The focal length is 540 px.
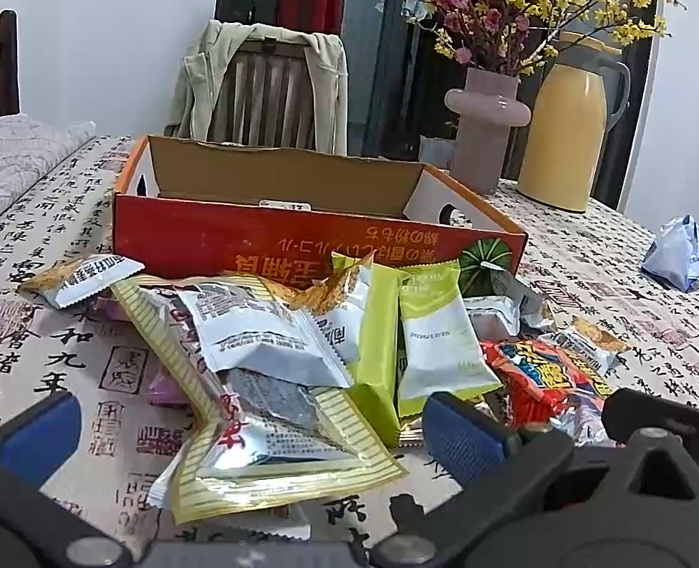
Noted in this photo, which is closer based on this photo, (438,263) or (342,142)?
(438,263)

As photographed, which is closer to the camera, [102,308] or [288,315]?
[288,315]

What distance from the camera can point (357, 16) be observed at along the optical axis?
2.25 metres

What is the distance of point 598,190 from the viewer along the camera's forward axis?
2847 mm

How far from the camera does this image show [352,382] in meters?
0.27

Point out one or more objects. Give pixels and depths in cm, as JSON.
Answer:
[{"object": "jacket", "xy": [329, 92], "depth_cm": 155.6}]

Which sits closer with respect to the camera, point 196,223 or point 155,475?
point 155,475

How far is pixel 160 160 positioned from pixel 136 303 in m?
0.33

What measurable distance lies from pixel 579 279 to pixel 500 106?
0.36 meters

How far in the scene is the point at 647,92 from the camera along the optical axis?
2.60 meters

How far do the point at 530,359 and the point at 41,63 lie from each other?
5.582 feet

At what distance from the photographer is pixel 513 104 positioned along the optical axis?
825 millimetres

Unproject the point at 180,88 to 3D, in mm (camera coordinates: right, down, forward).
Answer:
(-505, -602, 1504)

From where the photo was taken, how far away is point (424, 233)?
1.312 feet

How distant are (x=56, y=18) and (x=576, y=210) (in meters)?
1.64

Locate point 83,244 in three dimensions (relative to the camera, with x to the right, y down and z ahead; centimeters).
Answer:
(-22.5, -3.3, 41.5)

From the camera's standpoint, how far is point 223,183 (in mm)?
570

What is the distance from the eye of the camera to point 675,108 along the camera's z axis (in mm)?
2514
